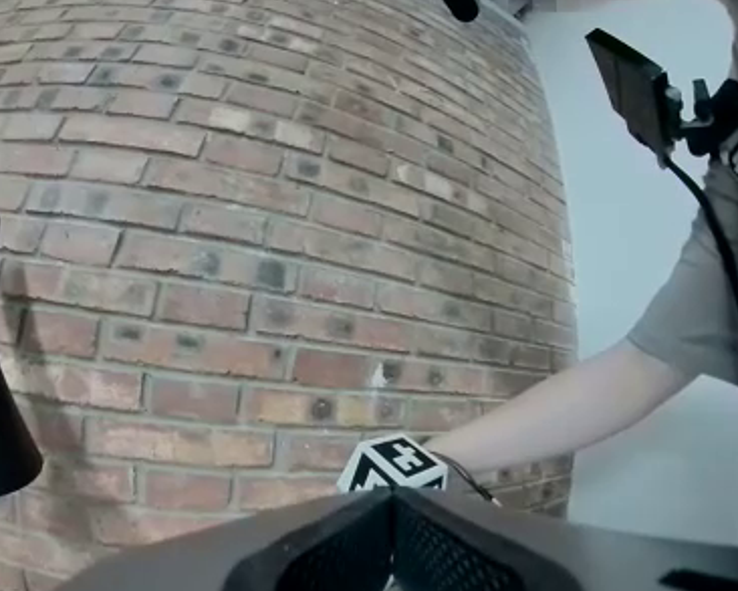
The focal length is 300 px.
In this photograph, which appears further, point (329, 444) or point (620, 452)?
point (620, 452)

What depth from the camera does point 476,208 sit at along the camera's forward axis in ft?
1.959

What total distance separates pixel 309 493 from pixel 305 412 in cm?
11.3

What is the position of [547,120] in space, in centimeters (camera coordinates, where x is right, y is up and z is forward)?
(55.8, 58.0, 84.2)

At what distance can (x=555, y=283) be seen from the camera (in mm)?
660

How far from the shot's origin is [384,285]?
47.4 centimetres

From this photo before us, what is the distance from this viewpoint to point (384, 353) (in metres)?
0.448

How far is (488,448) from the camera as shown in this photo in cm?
27.8

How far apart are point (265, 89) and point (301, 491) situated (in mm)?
630

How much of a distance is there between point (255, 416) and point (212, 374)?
76 millimetres

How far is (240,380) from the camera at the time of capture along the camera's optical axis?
1.191 ft

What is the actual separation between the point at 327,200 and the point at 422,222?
16.9 cm

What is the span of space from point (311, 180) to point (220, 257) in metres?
0.182

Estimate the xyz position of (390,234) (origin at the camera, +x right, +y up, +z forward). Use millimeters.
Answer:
(34, 100, 499)

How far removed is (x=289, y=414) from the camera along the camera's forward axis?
375 millimetres

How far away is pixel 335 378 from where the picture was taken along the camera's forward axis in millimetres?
411

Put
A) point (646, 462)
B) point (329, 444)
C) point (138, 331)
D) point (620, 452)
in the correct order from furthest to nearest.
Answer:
1. point (620, 452)
2. point (646, 462)
3. point (329, 444)
4. point (138, 331)

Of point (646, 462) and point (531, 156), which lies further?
point (531, 156)

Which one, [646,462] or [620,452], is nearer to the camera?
[646,462]

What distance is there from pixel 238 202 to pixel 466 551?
0.456m

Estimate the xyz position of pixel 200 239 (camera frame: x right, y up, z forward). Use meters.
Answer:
(-0.224, 0.079, 0.384)

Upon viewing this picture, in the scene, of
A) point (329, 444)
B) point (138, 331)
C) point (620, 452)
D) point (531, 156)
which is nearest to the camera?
point (138, 331)

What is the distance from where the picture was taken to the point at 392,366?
448mm
